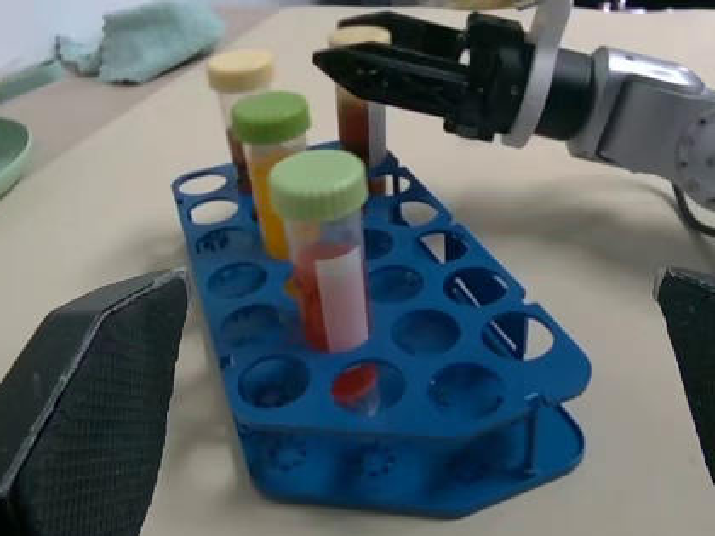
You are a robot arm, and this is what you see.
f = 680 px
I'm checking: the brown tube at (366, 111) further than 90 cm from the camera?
No

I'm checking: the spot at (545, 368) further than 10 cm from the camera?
Yes

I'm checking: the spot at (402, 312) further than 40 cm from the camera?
No

